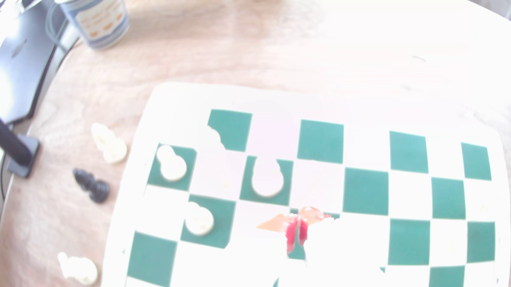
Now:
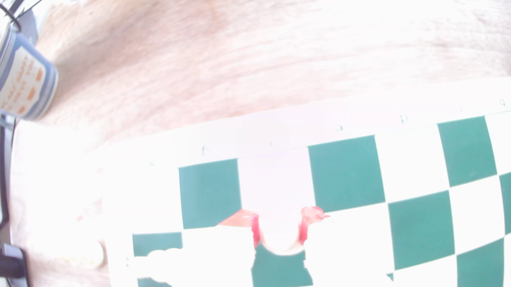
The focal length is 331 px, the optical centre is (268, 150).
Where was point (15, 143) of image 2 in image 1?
[67, 61]
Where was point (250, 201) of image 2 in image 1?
[252, 140]
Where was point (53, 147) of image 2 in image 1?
[109, 72]
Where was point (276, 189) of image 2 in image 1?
[272, 137]
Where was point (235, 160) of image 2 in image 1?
[250, 115]
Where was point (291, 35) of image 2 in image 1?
[308, 55]
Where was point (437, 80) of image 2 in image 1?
[395, 106]
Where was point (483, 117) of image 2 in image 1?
[424, 138]
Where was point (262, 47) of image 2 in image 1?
[288, 57]
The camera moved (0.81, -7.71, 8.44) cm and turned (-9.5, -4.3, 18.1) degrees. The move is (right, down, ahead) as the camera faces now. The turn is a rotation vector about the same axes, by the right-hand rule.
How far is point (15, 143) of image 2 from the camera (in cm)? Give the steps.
Match in image 1: (67, 61)
Lens distortion: too large to triangulate
Estimated depth: about 24.0 cm
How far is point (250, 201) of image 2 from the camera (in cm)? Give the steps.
Match in image 1: (252, 140)
Lens distortion: small
Without the rotation = (252, 140) rotated by (9.5, 4.3, -18.1) degrees = (265, 87)
Shift in y = 87 - 201 = -114 px
Pixels from centre = 87 - 150 = -63 px
Depth = (focal length * move down - pixels from centre * move ahead) / shift = (331 * (-7.71) - (-63) * 8.44) / (-114) = (-2552.01 - (-531.72)) / (-114) = -2020.29 / (-114) = 17.7 cm
